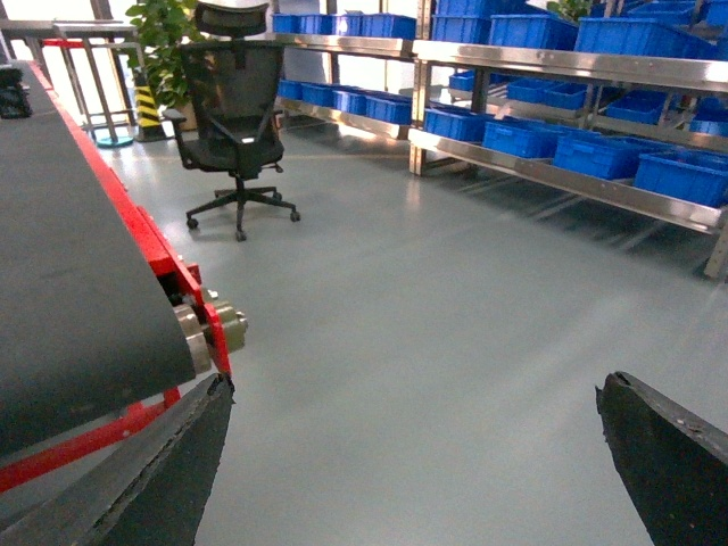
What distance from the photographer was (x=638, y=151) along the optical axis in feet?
7.787

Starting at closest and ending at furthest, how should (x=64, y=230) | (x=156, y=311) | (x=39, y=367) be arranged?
(x=39, y=367) → (x=156, y=311) → (x=64, y=230)

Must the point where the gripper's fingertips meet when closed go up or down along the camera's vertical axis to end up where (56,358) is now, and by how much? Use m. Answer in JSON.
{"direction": "down", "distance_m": 0.052}

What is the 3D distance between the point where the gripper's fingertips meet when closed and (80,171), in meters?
1.062

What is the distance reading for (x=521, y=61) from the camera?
7.839 ft

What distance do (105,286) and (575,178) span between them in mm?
2326

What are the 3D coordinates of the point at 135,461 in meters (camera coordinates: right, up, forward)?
(-0.037, -0.028, 0.071)

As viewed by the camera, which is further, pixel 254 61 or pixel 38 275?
pixel 254 61

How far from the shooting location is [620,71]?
2.028 m

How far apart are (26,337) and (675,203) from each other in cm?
236.5

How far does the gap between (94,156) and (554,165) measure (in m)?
2.179

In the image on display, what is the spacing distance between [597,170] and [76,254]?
7.722 feet

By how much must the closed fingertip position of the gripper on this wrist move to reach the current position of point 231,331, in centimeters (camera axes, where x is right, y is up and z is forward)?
(-17.2, -3.4, 42.9)

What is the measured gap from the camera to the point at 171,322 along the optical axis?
0.508m

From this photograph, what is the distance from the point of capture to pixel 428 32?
9.575ft

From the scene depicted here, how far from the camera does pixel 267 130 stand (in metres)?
2.403

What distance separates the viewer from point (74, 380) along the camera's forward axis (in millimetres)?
443

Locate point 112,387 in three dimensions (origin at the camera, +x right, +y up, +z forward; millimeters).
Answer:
(-264, -107, 462)

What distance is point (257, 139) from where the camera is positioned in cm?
229.0

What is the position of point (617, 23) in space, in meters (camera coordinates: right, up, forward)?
(1.108, 1.174, 2.056)

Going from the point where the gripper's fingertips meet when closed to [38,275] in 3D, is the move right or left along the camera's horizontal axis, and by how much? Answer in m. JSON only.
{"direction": "left", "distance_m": 0.427}

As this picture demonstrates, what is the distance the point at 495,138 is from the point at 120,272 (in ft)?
8.004

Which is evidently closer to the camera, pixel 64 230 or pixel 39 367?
pixel 39 367

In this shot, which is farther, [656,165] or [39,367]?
[656,165]

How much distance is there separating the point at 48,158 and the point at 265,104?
1.465 metres

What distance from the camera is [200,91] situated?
2108mm

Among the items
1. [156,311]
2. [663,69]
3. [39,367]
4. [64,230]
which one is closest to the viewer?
[39,367]
